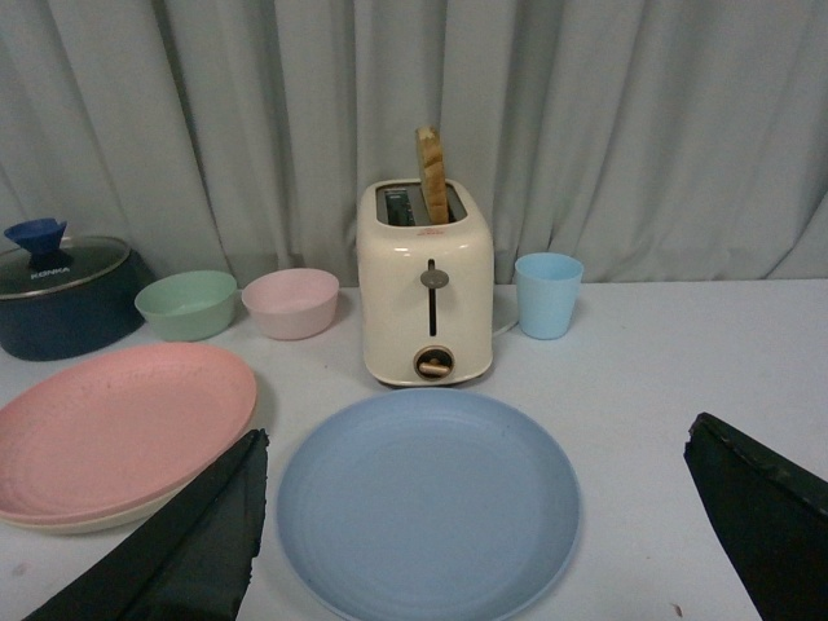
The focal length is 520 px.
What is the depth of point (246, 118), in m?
0.571
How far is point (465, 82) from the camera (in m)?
0.554
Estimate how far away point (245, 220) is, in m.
0.659
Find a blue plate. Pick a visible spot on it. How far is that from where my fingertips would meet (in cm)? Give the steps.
Where the fingertips would meet: at (455, 432), depth ≈ 10.0 cm
Blue plate: at (428, 501), depth ≈ 39.6 cm
Forward = object depth − fingertip depth = 39.6 − 10.0 = 29.6 cm
Right of the fingertips ≈ 0.3 cm
Down from the fingertips ≈ 12.0 cm
Distance = √(forward² + right² + down²) = √(29.6² + 0.3² + 12.0²) = 31.9 cm
